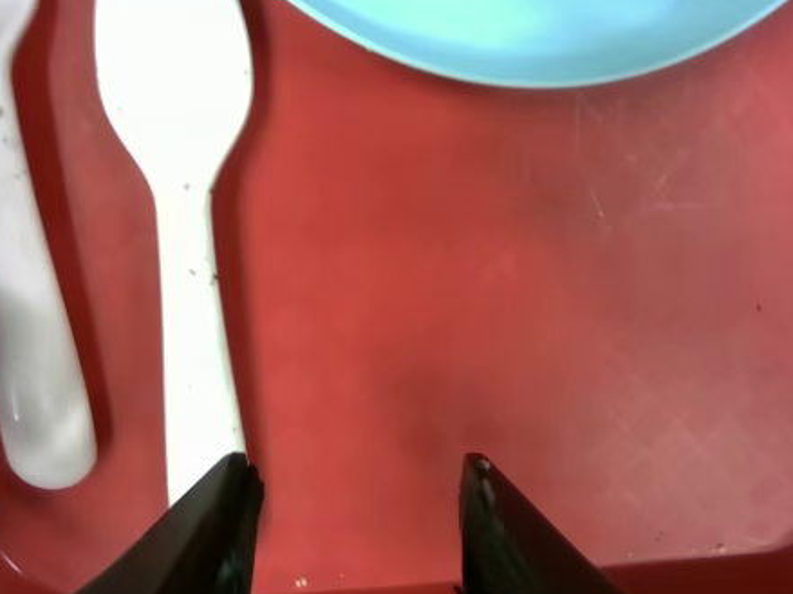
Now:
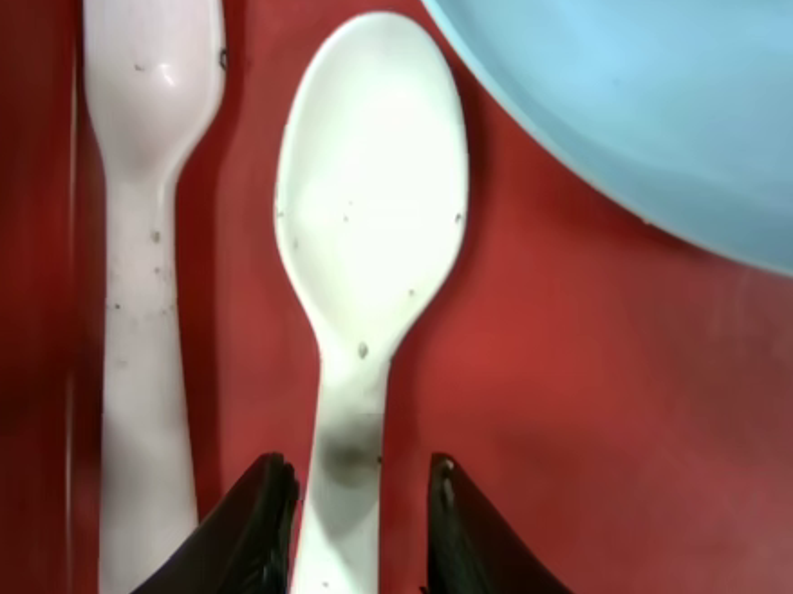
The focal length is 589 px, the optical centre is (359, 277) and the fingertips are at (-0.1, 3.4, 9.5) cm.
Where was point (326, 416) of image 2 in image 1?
[166, 243]
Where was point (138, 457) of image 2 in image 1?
[17, 311]
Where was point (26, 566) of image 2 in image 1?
out of view
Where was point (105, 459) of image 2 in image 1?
out of view
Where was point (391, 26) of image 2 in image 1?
out of view
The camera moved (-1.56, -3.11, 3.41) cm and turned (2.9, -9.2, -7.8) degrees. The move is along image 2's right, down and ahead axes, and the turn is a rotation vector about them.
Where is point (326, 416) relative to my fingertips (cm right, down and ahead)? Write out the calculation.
In image 1: (166, 243)
Lens distortion: small
With the camera's turn undone = (166, 243) rotated by (-2.9, 9.2, 7.8) degrees = (270, 255)
Disparity in y = 255 - 416 = -161 px
Pixels from centre = 255 - 277 = -22 px
Depth = (focal length * move down - pixels from centre * move ahead) / disparity = (589 * (-3.11) - (-22) * 3.41) / (-161) = (-1831.79 - (-75.02)) / (-161) = -1756.77 / (-161) = 10.9 cm
Right of the camera = (x - centre x) * depth / focal length = (326 - 359) * 10.9 / 589 = -0.6 cm
Down from the camera = (y - centre y) * depth / focal length = (416 - 277) * 10.9 / 589 = 2.6 cm
From the fingertips = (right, down, depth) - fingertips = (-0.6, 2.6, 10.9) - (-0.1, 3.4, 9.5) = (-0.5, -0.8, 1.4) cm
Would the fingertips close on that exact spot? no
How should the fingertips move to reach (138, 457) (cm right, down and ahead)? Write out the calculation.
In image 1: (17, 311)
Lens distortion: small
With the camera's turn undone = (17, 311) rotated by (-2.9, 9.2, 7.8) degrees = (130, 300)
Disparity in y = 300 - 457 = -157 px
Pixels from centre = 300 - 277 = 23 px
Depth = (focal length * move down - pixels from centre * move ahead) / disparity = (589 * (-3.11) - 23 * 3.41) / (-157) = (-1831.79 - 78.43) / (-157) = -1910.22 / (-157) = 12.2 cm
Right of the camera = (x - centre x) * depth / focal length = (138 - 359) * 12.2 / 589 = -4.6 cm
Down from the camera = (y - centre y) * depth / focal length = (457 - 277) * 12.2 / 589 = 3.7 cm
From the fingertips = (right, down, depth) - fingertips = (-4.6, 3.7, 12.2) - (-0.1, 3.4, 9.5) = (-4.5, 0.3, 2.7) cm
Would the fingertips close on that exact spot? no
